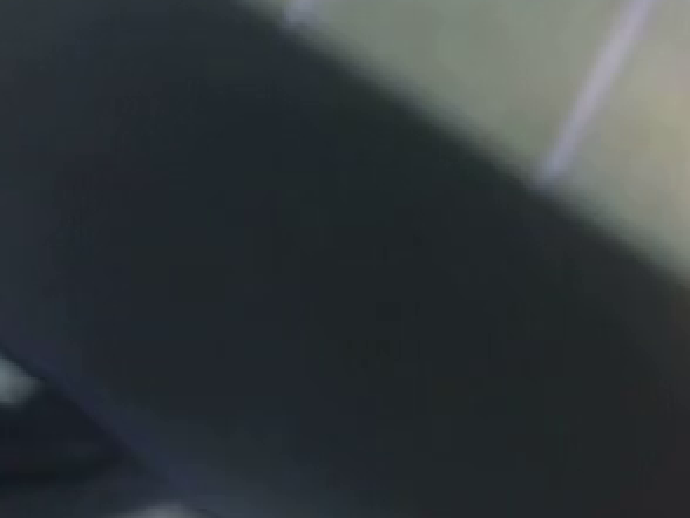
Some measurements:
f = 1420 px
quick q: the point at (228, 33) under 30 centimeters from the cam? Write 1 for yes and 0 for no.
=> 1
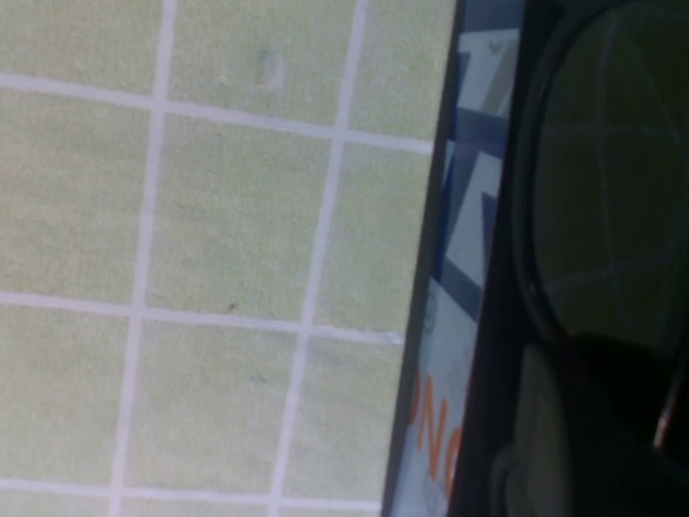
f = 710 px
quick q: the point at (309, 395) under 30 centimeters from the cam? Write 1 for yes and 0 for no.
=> 1
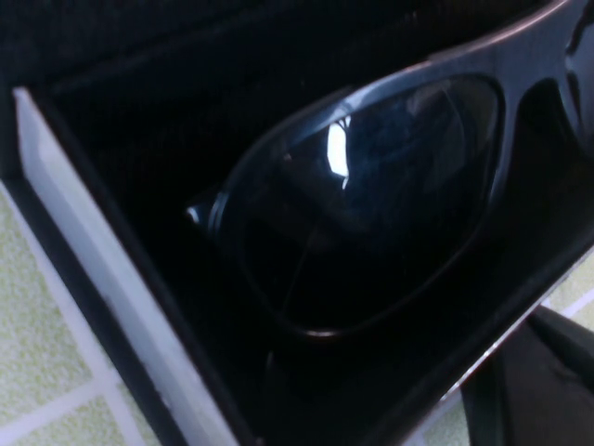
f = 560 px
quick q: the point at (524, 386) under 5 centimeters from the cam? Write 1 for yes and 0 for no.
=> 0
